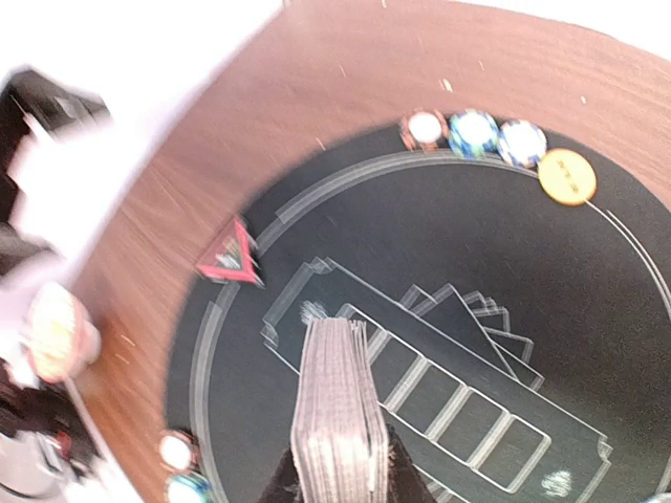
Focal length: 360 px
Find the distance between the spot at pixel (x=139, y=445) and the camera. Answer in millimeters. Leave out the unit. 283
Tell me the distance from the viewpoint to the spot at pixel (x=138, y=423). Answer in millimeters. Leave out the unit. 294
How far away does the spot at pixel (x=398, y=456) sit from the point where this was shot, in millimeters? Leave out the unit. 72
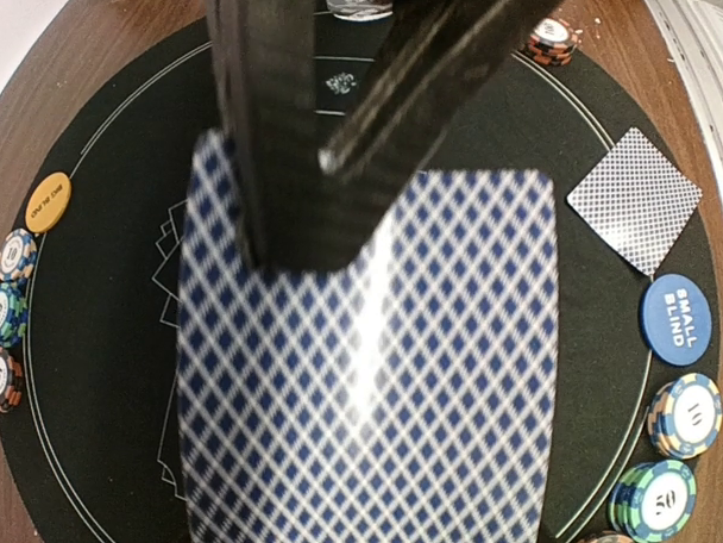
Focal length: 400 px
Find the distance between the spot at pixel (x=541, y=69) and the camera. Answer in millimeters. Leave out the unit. 224
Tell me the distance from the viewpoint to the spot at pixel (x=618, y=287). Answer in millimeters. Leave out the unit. 174
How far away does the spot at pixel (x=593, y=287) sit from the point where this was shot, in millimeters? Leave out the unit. 175
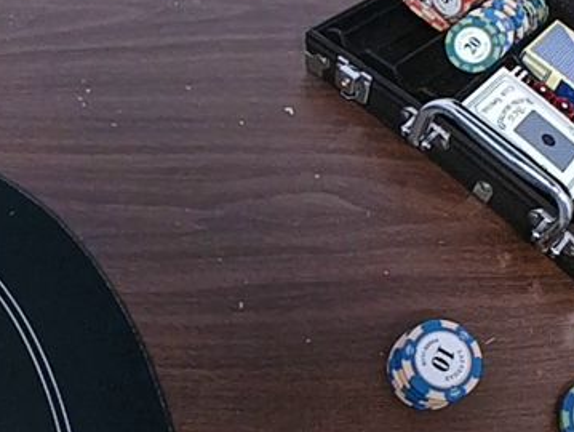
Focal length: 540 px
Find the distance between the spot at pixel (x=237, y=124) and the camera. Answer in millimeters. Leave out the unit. 335
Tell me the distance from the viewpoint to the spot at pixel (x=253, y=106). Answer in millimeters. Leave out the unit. 344
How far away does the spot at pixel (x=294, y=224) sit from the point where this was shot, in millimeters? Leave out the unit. 296
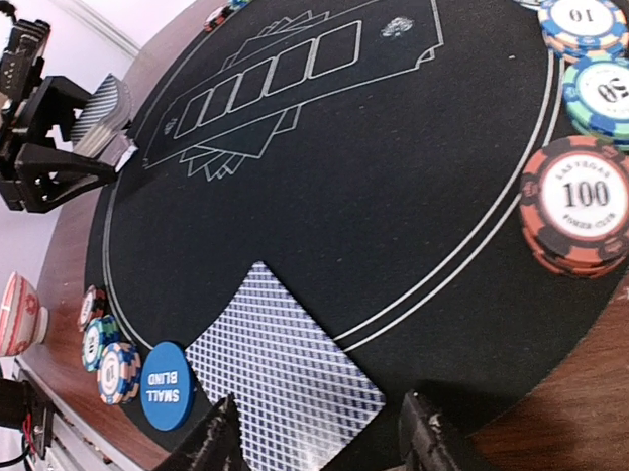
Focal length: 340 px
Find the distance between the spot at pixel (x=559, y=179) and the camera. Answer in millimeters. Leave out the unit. 79
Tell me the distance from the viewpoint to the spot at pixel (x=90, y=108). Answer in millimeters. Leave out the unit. 220
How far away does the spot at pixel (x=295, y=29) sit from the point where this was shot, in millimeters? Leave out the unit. 232
